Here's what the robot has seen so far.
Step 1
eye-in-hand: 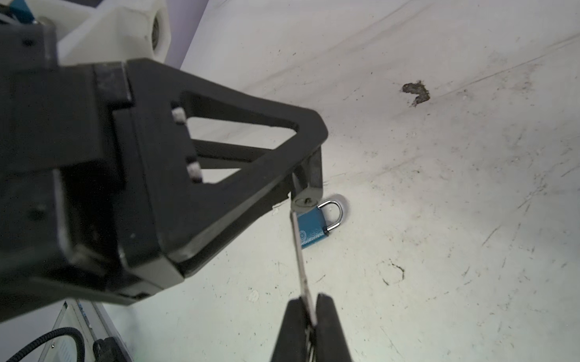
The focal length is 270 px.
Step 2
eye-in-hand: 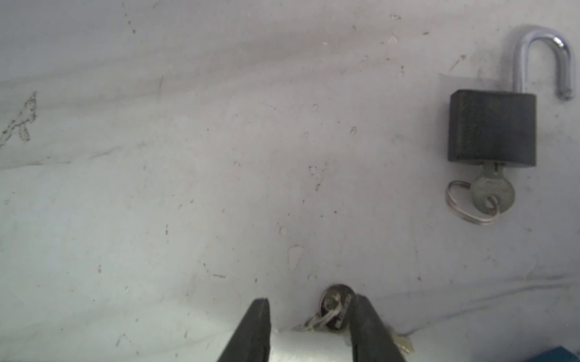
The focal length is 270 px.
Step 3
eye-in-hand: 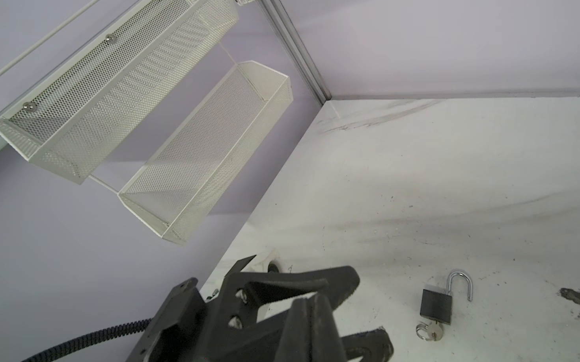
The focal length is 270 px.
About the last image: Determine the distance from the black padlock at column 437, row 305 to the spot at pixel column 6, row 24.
Roughly 25.2 inches.
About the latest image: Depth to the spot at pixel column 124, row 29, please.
Roughly 16.8 inches.
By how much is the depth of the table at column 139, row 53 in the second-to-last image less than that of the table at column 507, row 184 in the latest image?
7.7 inches.
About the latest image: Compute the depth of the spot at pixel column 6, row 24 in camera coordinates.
Roughly 14.3 inches.
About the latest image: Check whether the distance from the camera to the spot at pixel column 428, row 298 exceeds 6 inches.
Yep.
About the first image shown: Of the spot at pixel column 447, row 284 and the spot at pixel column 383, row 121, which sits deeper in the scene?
The spot at pixel column 383, row 121.
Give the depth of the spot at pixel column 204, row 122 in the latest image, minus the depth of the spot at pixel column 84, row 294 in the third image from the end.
17.8 inches.
